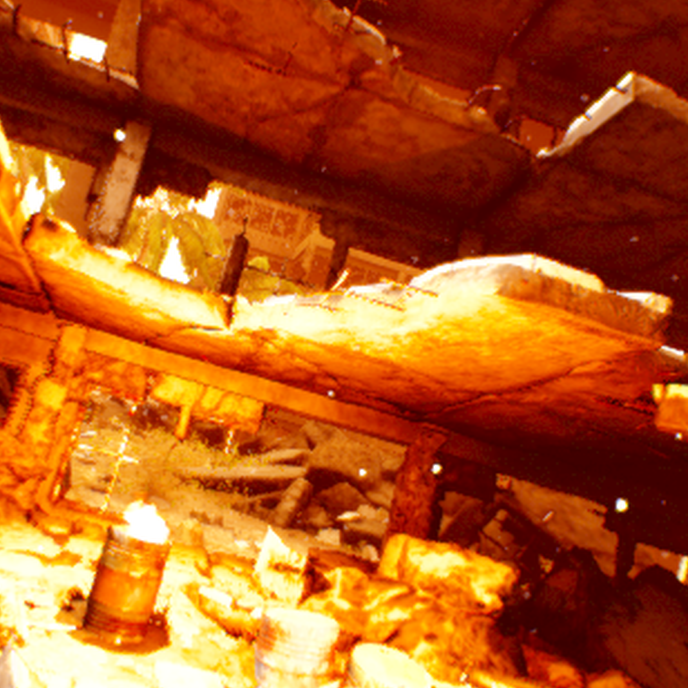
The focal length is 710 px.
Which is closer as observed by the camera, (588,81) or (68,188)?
(588,81)

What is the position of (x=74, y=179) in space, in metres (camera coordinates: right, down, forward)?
(-8.30, -5.02, 21.08)

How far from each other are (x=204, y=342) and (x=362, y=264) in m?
29.5

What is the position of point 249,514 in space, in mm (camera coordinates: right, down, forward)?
(-1922, 3363, 13818)

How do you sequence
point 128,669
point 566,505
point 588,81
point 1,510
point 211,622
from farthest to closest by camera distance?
point 566,505, point 588,81, point 1,510, point 211,622, point 128,669

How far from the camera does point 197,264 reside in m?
26.9

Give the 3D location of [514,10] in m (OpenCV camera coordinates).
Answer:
(2.34, -4.73, 10.67)

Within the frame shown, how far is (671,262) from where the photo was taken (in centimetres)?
1068

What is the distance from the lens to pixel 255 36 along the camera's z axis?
768cm

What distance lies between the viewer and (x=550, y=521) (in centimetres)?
1408

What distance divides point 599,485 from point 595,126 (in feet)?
16.5

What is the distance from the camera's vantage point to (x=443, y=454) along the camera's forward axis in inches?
399

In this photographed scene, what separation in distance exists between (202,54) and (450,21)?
15.2 ft

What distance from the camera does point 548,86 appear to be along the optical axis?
1179 cm

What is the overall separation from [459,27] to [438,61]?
21.6 inches

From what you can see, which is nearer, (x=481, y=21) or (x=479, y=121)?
(x=479, y=121)

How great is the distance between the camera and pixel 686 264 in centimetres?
1064

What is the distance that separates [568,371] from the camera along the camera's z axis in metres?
6.58

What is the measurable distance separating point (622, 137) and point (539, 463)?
4.45 m

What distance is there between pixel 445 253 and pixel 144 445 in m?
10.2

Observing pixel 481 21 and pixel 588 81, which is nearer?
pixel 481 21

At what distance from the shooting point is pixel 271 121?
9.15m

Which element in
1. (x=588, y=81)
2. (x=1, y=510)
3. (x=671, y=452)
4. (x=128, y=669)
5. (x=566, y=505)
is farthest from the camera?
(x=566, y=505)
